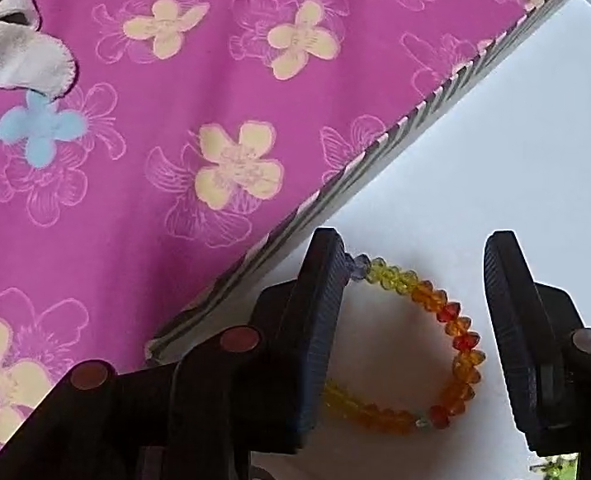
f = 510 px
How far off is the spot at pixel <2, 131> from whoever took this picture (inches)? Maybe 7.6 inches.
distance the spot at pixel <478, 117> and the spot at pixel <424, 69>
Give it in inches. 1.4 inches
Please tell me the depth of the spot at pixel <424, 69> as seen from the camera. Give it in inches. It's 9.1 inches away.
Note to self: check how much farther the spot at pixel <345, 11> is from the camera than the spot at pixel <182, 336>. Give it in inches. I'd say 2.6 inches.
Tell me if the spot at pixel <478, 117> is nearer to the camera than 5 inches. True or false? False.
The spot at pixel <155, 101>: more than 5 inches from the lens or not? True or false? True.
